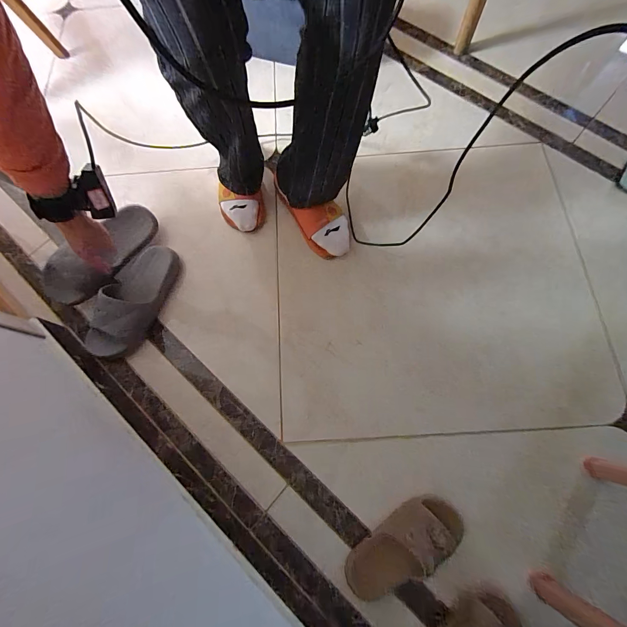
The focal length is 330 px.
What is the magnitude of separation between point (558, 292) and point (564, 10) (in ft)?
3.638

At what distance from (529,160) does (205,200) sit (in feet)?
2.632

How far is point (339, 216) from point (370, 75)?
304mm

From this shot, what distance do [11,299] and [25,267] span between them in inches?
3.18

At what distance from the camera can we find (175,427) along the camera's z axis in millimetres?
657

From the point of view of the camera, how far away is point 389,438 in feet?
2.055

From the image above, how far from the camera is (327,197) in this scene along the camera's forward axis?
691mm

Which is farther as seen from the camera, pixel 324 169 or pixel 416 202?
pixel 416 202

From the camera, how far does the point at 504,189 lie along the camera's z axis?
777 millimetres

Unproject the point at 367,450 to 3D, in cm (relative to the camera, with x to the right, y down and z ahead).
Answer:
(10.3, 26.1, 62.0)

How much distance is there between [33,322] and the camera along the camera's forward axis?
62.9 centimetres

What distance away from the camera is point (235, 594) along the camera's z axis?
470 mm

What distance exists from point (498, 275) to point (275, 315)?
503 mm

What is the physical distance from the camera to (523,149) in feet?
2.594

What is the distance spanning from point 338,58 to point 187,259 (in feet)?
1.742

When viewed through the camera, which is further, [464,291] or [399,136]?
[399,136]

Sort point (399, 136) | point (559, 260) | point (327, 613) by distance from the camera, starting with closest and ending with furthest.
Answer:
point (327, 613), point (559, 260), point (399, 136)

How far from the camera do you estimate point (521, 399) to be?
0.639 metres

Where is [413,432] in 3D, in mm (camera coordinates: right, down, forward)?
(191, 228, 624)

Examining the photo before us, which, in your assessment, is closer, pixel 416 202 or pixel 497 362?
pixel 497 362

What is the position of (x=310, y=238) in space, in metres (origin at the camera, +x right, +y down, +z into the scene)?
(-0.006, -0.170, 0.739)

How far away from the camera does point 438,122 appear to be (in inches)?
34.31

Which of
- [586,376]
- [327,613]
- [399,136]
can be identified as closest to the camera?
[327,613]
